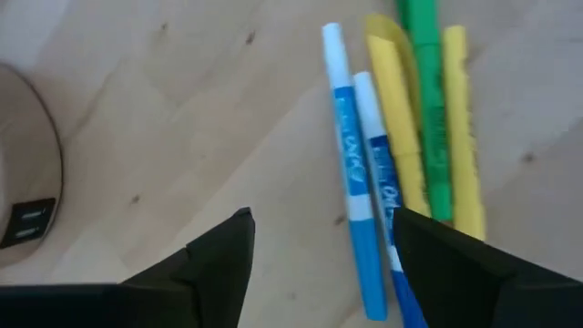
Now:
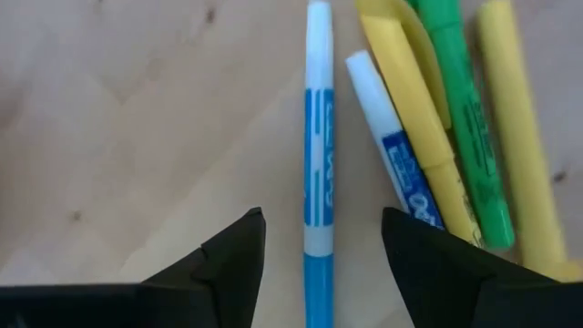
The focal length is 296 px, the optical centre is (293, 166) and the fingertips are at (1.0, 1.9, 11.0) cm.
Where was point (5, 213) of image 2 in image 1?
[79, 199]
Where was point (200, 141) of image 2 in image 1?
[239, 136]
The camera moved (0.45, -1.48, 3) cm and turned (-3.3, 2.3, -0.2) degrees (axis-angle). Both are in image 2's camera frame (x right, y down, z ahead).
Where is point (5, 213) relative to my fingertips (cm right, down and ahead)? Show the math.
In image 1: (79, 199)
Lens distortion: small
Without the rotation = (79, 199) rotated by (3.3, -2.3, 0.2) degrees = (61, 182)
Shift in x = 61 - 5 = 56 px
Pixels from centre = 61 - 293 = -232 px
Depth = (focal length * move right - pixels from centre * move ahead) / shift = (296 * 0.45 - (-232) * 3) / 56 = (133.2 - (-696)) / 56 = 829.2 / 56 = 14.8 cm
Right of the camera: about -14.6 cm
Down from the camera: about 2.4 cm
From the fingertips = (right, down, depth) - fingertips = (-14.6, 2.4, 14.8) - (1.0, 1.9, 11.0) = (-15.6, 0.5, 3.8) cm
Between the fingers? no
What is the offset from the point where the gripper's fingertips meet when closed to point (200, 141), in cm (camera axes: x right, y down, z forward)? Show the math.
In image 1: (239, 136)
Lens distortion: small
Without the rotation = (239, 136) rotated by (3.3, -2.3, 0.2) degrees = (226, 118)
Shift in x = 226 - 200 = 26 px
Pixels from centre = 226 - 293 = -67 px
Depth = (focal length * move right - pixels from centre * move ahead) / shift = (296 * 0.45 - (-67) * 3) / 26 = (133.2 - (-201)) / 26 = 334.2 / 26 = 12.9 cm
Right of the camera = (x - centre x) * depth / focal length = (200 - 293) * 12.9 / 296 = -4.1 cm
Down from the camera = (y - centre y) * depth / focal length = (141 - 166) * 12.9 / 296 = -1.1 cm
From the fingertips = (right, down, depth) - fingertips = (-4.1, -1.1, 12.9) - (1.0, 1.9, 11.0) = (-5.1, -3.0, 1.9) cm
Between the fingers? no
